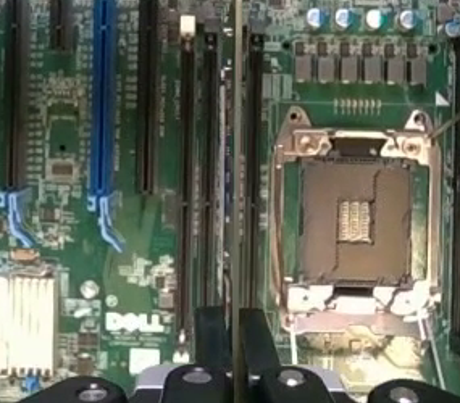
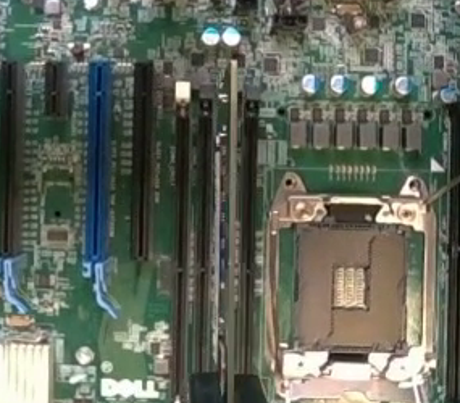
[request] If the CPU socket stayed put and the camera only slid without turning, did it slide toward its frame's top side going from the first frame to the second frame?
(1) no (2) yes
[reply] 2
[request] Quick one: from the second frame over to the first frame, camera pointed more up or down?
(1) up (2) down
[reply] 2
